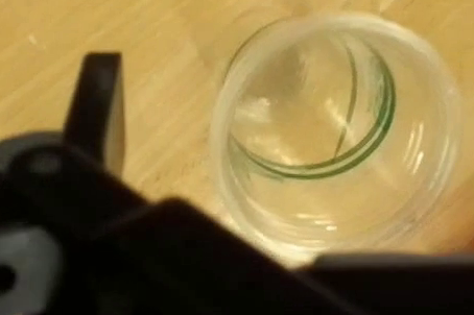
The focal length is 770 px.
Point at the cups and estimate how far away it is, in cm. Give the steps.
Position in the image: (322, 141)
Edge pixels: (209, 155), (458, 112)
Span in the image = √((458 - 209)² + (155 - 112)²) = 253 px
Real span ≈ 12.8 cm
Distance = focal length × real span / span in the image = 770 × 12.8 / 253 = 39.0 cm
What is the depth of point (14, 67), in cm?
35.1
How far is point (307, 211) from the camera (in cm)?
38.7
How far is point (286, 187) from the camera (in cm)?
38.4
